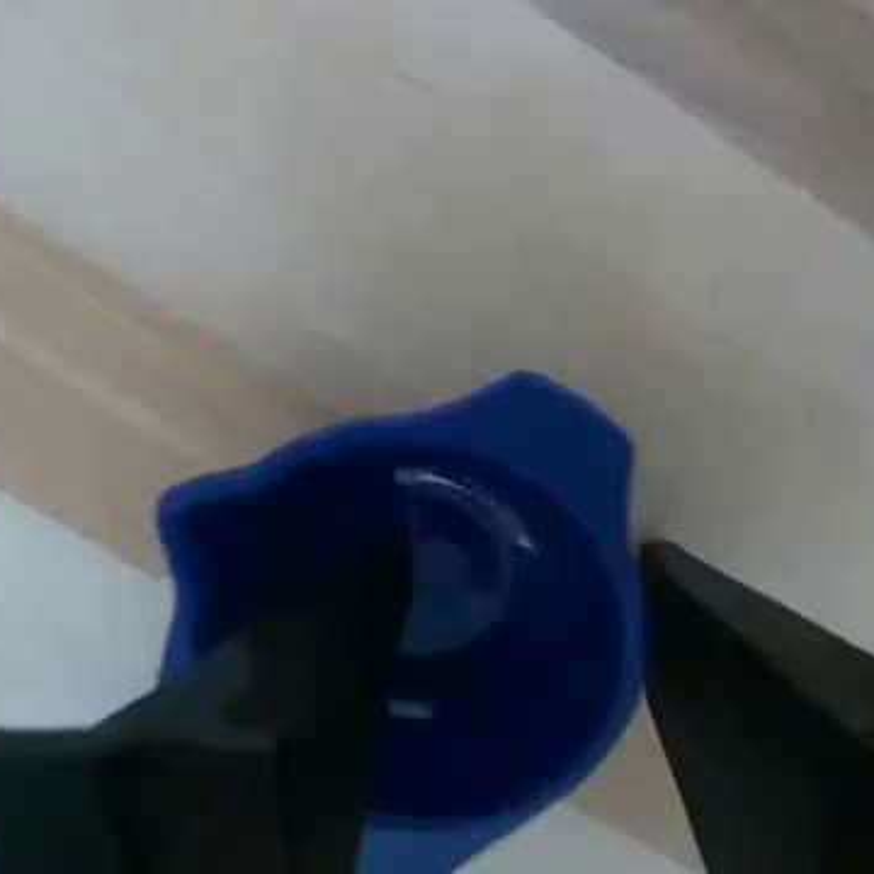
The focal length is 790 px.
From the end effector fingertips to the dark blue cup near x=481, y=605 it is 0.007 m.
